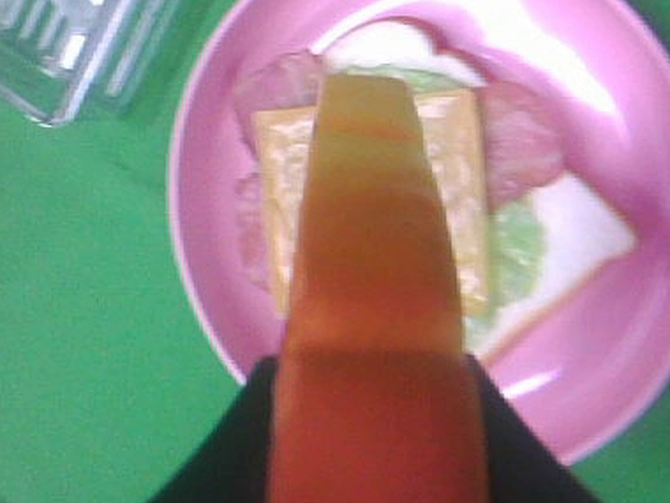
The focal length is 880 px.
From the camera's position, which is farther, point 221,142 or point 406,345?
point 221,142

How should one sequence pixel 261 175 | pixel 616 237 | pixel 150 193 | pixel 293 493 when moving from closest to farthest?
1. pixel 293 493
2. pixel 616 237
3. pixel 261 175
4. pixel 150 193

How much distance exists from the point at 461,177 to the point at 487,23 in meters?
0.06

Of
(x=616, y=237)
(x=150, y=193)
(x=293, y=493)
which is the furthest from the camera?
(x=150, y=193)

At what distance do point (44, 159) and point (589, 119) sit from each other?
25.2 centimetres

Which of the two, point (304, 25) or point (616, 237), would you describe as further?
point (304, 25)

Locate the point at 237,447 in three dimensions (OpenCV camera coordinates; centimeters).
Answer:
(-1.0, 2.0, 9.4)

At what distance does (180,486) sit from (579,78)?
268 millimetres

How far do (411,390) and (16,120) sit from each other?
0.39 meters

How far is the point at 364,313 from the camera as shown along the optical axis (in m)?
0.09

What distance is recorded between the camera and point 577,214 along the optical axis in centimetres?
30.9

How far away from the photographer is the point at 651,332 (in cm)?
30.5

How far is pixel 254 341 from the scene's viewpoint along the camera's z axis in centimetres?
36.2

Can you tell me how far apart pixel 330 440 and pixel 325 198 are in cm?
3.6

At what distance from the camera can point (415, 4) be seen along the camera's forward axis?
1.111ft

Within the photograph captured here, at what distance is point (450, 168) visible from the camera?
1.045 ft

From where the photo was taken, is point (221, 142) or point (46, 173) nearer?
point (221, 142)

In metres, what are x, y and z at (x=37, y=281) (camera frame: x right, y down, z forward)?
(-0.141, 0.014, 0.428)

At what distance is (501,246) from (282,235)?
0.08 metres

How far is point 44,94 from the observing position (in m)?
0.41

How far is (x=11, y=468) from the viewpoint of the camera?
0.44m

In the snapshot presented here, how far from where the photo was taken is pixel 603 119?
316mm

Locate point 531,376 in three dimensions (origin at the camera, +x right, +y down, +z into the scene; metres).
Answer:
(0.074, 0.047, 0.333)
